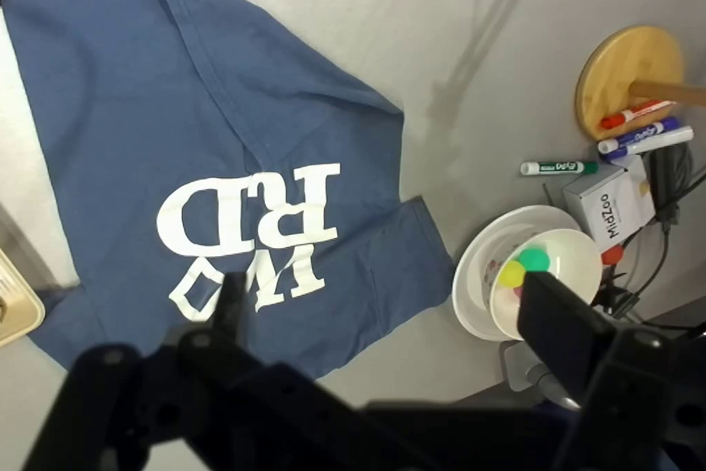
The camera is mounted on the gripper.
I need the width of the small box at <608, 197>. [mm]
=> 120
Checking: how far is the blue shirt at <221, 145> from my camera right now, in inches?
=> 24.0
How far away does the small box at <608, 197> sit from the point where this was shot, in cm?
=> 75.8
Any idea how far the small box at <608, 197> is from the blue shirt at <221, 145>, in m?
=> 0.582
